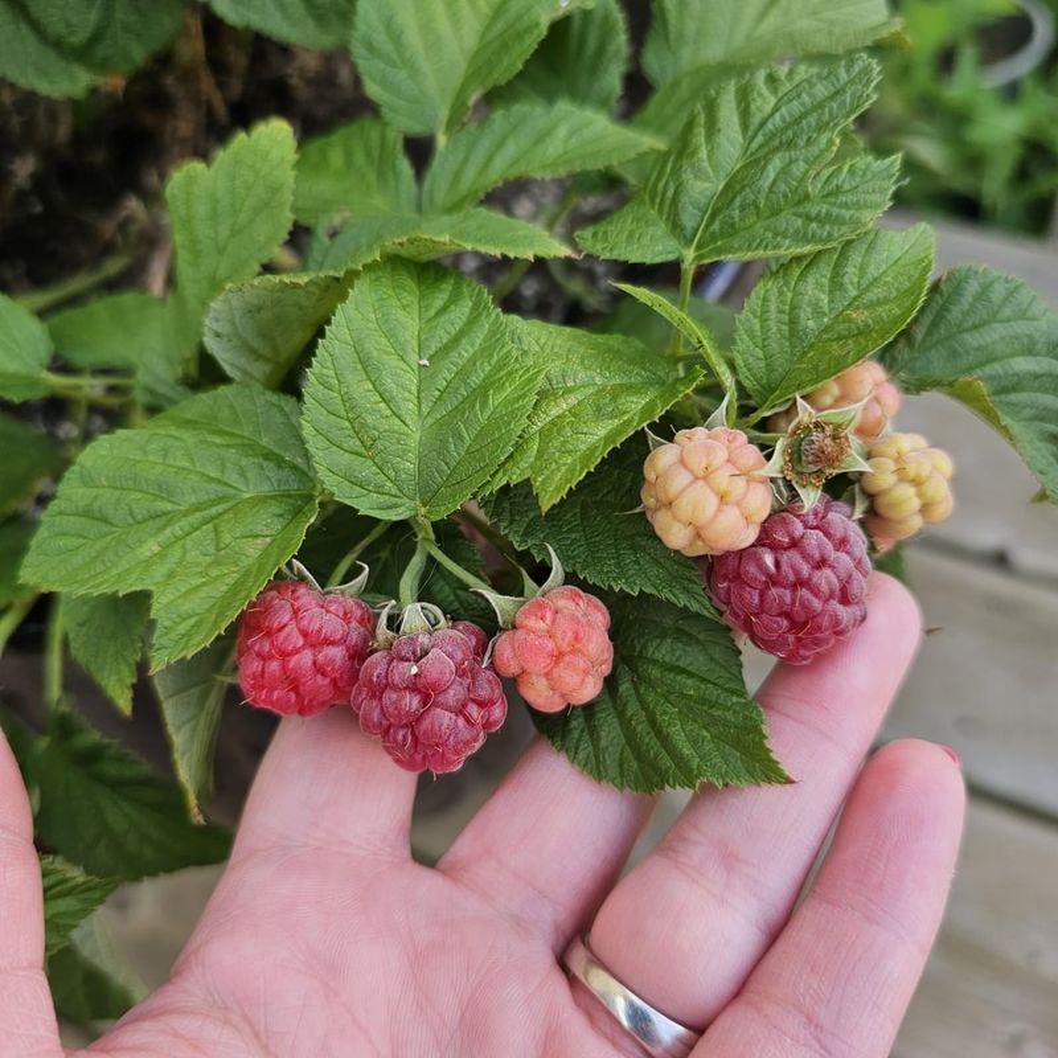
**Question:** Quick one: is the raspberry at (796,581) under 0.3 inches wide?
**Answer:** no

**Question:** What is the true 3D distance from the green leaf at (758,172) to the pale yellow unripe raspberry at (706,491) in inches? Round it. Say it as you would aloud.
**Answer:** two inches

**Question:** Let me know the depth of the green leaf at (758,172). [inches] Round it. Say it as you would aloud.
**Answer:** nine inches

